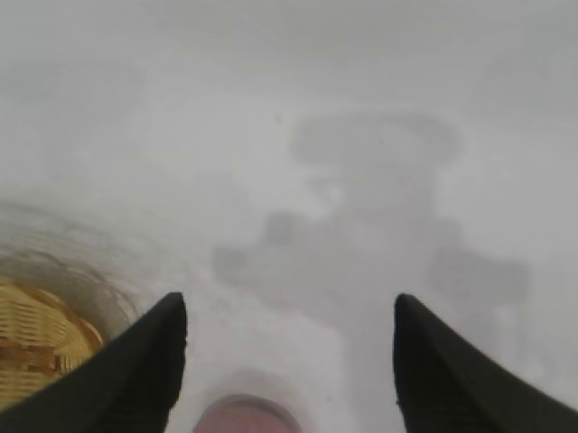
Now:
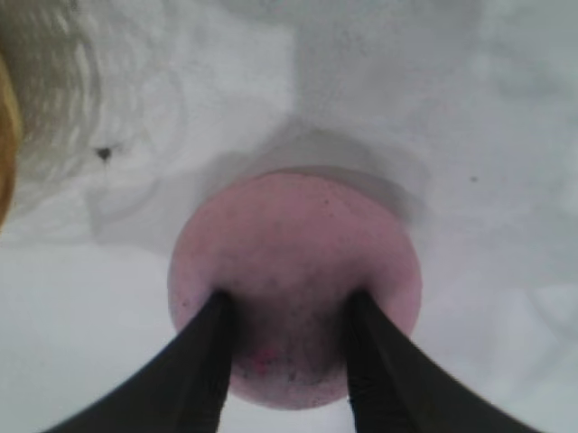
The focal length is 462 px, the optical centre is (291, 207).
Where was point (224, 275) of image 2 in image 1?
out of view
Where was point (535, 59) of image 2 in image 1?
[348, 341]
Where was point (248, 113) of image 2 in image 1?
[220, 372]
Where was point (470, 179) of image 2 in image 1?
[333, 401]
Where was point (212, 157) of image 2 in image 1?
[202, 396]
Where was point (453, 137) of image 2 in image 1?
[320, 380]
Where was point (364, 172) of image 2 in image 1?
[280, 400]
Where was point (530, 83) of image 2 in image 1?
[349, 352]
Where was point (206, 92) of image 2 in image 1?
[199, 363]
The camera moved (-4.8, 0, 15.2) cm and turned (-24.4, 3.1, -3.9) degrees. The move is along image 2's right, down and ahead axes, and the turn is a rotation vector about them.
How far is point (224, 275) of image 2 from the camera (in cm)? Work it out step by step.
Same point in image 1: out of view, so can't triangulate
Estimated depth ≈ 12.2 cm
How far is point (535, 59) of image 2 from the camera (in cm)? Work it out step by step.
Same point in image 1: (348, 341)
Lens distortion: small
Without the rotation = (348, 341) rotated by (24.4, -3.1, 3.9) degrees = (319, 143)
Disparity in x = 319 - 535 = -216 px
Pixels from centre = 319 - 291 = 28 px
Depth = (focal length × move right - pixels from centre × move ahead) / disparity = (462 × (-4.8) - 28 × 15.2) / (-216) = (-2217.6 - 425.6) / (-216) = -2643.2 / (-216) = 12.2 cm
